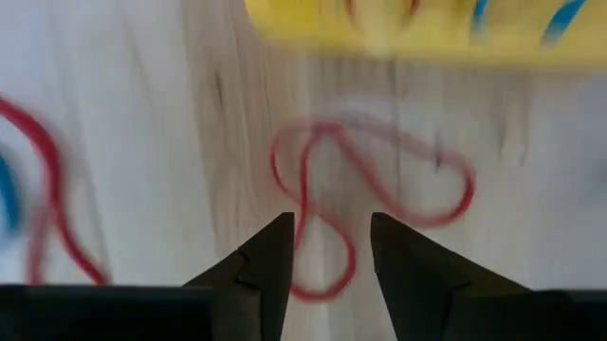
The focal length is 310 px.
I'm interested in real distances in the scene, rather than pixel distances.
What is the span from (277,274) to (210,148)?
0.07 m

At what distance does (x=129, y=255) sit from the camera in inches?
4.99

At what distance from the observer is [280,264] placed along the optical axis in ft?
0.25

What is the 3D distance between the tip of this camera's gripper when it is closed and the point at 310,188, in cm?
2.2

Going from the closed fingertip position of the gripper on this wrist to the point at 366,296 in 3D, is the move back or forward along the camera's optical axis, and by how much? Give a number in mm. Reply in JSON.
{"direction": "forward", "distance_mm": 26}

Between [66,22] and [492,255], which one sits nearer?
[66,22]

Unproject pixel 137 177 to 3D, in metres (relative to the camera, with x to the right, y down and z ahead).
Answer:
(-0.066, 0.002, 0.121)

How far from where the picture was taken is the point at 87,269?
12.7cm

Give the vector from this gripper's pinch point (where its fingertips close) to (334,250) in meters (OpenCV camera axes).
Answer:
(0.002, 0.015, 0.022)

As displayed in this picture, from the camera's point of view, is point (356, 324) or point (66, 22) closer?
point (66, 22)

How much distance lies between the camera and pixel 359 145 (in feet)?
0.41

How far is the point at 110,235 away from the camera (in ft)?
0.41

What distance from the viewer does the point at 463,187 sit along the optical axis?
12.9cm

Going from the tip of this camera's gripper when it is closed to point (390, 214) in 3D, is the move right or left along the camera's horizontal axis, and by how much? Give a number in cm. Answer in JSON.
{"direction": "right", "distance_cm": 2.6}

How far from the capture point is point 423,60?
0.12 m

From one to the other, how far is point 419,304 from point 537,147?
0.10 m

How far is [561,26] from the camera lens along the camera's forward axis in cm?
11.3

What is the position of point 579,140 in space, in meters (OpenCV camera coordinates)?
(0.116, -0.013, 0.128)

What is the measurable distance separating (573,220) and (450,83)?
0.275 ft

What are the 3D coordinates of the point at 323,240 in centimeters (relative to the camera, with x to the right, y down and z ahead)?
(0.8, 2.9, 13.0)

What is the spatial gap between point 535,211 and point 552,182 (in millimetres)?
14

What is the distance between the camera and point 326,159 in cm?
12.4

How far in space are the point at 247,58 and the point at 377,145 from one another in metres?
0.06

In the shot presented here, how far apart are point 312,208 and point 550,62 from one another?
0.11 metres
